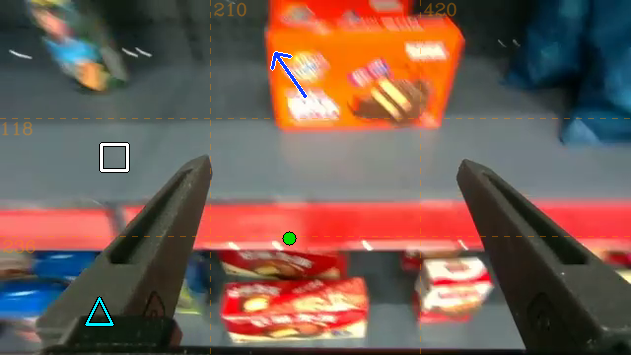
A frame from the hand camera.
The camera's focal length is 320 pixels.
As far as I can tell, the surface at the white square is 332 mm from the camera.
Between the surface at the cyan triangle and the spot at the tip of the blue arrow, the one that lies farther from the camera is the spot at the tip of the blue arrow.
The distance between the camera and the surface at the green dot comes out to 290 mm.
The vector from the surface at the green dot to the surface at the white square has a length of 202 mm.
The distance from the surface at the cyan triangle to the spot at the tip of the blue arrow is 272 mm.
